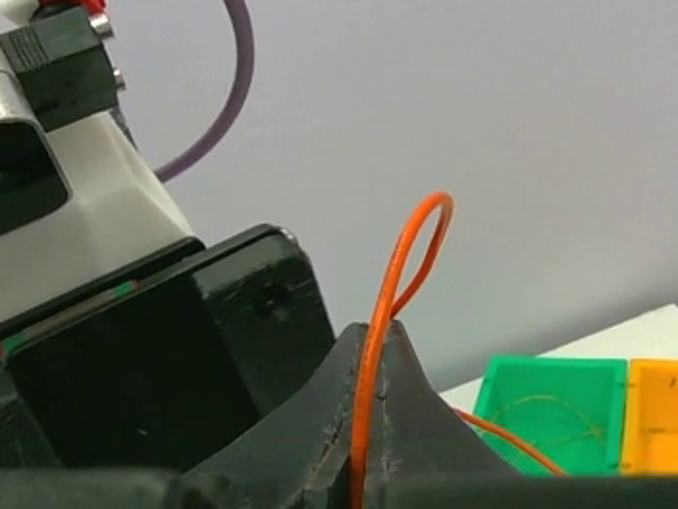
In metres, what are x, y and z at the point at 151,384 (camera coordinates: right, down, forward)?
(-0.038, 0.026, 0.158)

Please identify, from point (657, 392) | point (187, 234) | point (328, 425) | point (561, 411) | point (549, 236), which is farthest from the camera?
point (549, 236)

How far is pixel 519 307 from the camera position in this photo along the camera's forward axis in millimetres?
775

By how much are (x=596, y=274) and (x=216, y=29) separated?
0.455m

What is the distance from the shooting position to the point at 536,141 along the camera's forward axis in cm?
70.5

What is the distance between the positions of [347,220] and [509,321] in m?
0.214

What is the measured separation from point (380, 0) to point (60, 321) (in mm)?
522

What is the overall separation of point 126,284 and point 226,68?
1.565ft

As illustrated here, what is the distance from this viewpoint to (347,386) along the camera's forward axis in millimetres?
107

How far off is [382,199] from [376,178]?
0.021 meters

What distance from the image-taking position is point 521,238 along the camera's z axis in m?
0.743

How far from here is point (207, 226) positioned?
2.171 feet

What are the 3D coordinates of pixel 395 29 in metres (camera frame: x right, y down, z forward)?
(0.048, -0.188, 0.632)

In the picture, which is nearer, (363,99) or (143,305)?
(143,305)

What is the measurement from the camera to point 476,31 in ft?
2.129

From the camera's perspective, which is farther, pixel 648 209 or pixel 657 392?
pixel 648 209

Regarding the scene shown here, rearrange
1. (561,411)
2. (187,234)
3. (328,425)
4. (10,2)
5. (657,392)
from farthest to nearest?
(561,411)
(657,392)
(187,234)
(10,2)
(328,425)

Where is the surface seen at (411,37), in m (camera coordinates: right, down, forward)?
(0.061, -0.183, 0.638)

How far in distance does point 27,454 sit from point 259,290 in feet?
0.171

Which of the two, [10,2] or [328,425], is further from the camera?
[10,2]

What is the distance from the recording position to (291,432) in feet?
0.300

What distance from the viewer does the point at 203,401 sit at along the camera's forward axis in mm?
163

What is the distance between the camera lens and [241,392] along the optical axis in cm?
16.4
